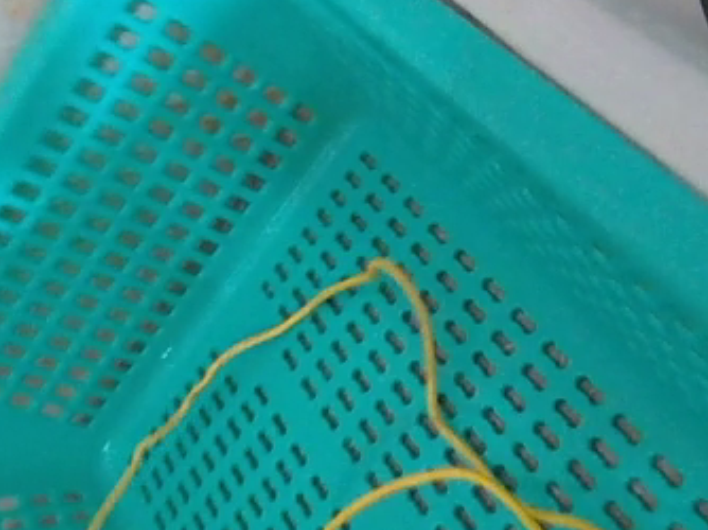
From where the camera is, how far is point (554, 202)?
0.473ft

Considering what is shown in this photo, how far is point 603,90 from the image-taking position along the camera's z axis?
0.444 feet

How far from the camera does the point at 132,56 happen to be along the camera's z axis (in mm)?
274

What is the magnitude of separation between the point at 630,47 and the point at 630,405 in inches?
4.54

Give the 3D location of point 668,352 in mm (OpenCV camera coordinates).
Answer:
(72, 20, 188)

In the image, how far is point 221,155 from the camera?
0.306 m

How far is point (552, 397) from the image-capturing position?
0.235 metres

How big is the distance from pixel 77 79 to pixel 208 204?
0.213ft

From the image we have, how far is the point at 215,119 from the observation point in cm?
29.9

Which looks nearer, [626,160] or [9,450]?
[626,160]

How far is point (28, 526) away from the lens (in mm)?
314

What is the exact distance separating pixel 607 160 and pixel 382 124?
0.174m

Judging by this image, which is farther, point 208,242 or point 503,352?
point 208,242

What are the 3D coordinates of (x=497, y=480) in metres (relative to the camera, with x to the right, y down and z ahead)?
(0.042, 0.063, 0.240)

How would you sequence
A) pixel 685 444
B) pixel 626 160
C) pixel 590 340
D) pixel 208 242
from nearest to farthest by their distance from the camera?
pixel 626 160 < pixel 685 444 < pixel 590 340 < pixel 208 242

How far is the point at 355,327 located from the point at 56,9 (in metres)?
0.141

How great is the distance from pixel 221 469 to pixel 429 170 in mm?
136

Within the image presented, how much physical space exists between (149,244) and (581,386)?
0.168 m

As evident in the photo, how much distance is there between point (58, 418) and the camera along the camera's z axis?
0.339m

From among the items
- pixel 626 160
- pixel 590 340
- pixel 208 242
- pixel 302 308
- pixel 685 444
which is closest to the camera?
pixel 626 160

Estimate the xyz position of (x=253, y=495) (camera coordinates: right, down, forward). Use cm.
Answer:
(-3.7, 8.4, 29.8)

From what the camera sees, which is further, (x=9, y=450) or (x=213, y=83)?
(x=9, y=450)

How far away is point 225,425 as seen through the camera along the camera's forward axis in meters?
0.315
